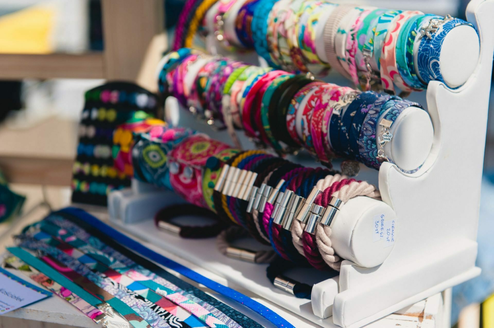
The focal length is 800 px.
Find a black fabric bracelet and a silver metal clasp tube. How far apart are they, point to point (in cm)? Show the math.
Black fabric bracelet: pixel (187, 230), depth ≈ 73.1 cm
Silver metal clasp tube: pixel (307, 205), depth ≈ 59.3 cm
Offset across the image ≈ 10.3 cm
Depth offset = 73.1 - 59.3 = 13.8 cm
Total distance = sqrt(offset across the image^2 + depth offset^2) = sqrt(10.3^2 + 13.8^2) = 17.2 cm
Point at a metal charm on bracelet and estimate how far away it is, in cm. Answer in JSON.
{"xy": [384, 138], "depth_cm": 57.1}
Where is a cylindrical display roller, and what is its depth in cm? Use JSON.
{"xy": [364, 231], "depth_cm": 56.7}
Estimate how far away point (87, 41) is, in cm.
96.2
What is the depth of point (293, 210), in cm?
60.2
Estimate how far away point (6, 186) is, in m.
0.994
